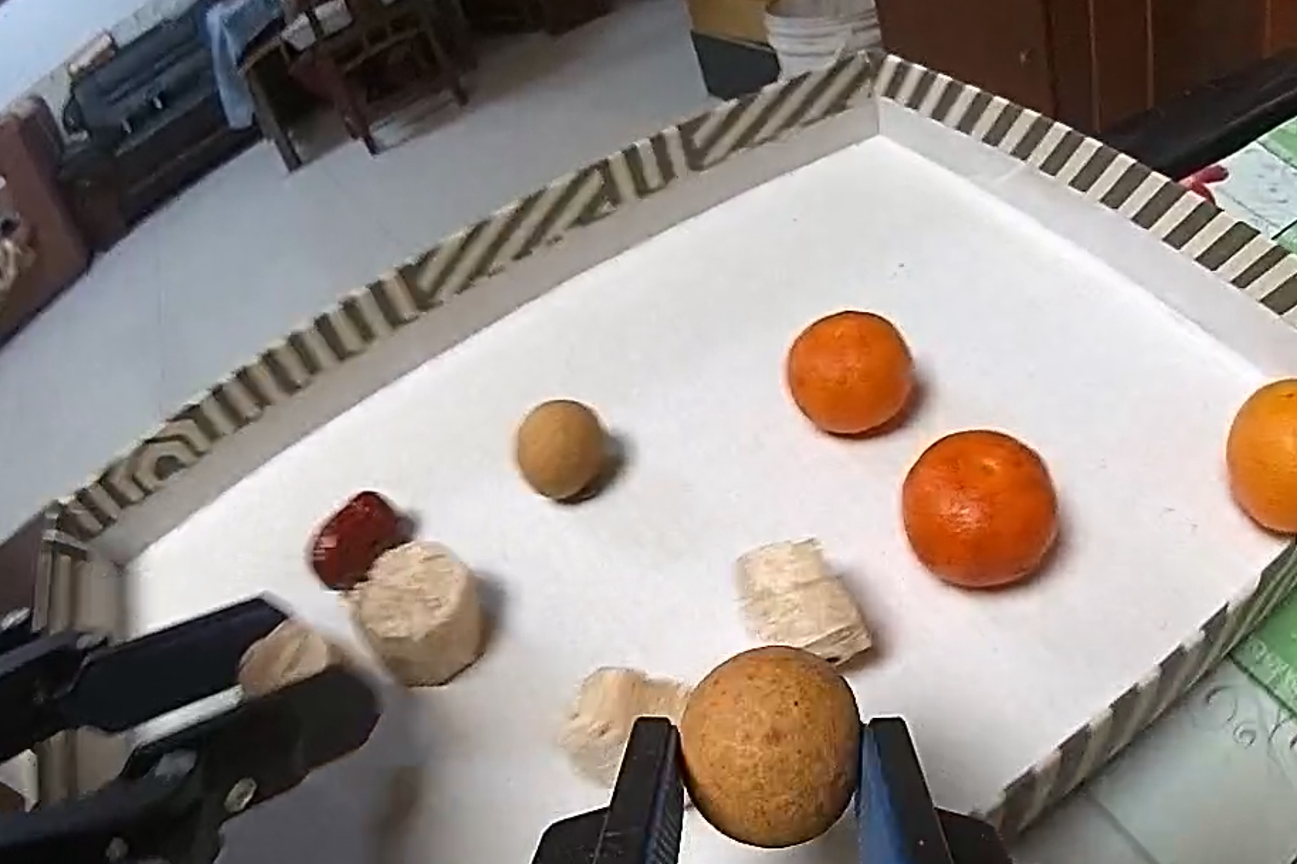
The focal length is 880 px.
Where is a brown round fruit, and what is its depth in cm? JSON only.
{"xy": [771, 763], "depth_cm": 10.9}
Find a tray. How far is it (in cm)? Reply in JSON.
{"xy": [1124, 641], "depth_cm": 16.7}
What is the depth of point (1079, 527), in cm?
18.6
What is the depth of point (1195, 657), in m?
0.136
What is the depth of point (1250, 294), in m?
0.194
